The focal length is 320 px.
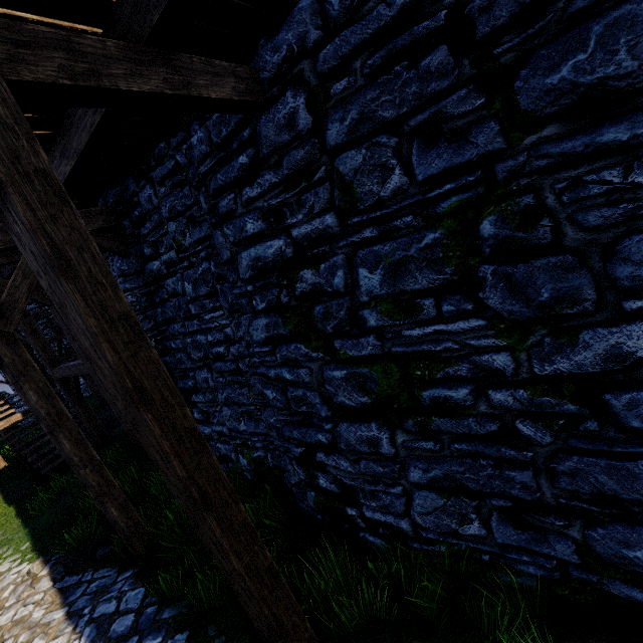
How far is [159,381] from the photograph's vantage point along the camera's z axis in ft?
6.81

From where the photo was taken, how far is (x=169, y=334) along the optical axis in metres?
5.82

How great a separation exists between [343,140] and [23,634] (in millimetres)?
7785

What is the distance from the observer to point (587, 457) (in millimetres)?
2461

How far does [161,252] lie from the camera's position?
5.43 metres

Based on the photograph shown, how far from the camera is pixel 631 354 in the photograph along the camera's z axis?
218cm

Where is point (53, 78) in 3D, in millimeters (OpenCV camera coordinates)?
(-1600, -1450, 1921)

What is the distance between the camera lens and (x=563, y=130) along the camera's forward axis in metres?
2.10

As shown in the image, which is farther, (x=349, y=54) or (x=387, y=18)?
(x=349, y=54)

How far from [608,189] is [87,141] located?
455 centimetres

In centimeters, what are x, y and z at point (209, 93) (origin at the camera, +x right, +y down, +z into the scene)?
(-96, -194, 275)

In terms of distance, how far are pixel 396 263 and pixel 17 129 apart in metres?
2.65

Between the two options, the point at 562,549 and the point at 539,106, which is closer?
the point at 539,106

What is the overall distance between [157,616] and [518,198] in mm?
6259

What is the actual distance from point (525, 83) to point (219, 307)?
4258mm

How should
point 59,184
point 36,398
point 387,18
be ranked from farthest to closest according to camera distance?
point 36,398 > point 387,18 > point 59,184

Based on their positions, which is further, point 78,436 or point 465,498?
point 78,436

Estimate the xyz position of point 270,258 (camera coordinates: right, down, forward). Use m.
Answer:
(-0.60, -0.74, 3.81)

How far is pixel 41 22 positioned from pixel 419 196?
3.02 metres

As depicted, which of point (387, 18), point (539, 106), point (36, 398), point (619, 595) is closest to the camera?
point (539, 106)

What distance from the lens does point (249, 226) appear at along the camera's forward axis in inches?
152

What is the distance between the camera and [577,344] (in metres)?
2.32

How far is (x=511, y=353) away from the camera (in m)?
2.61
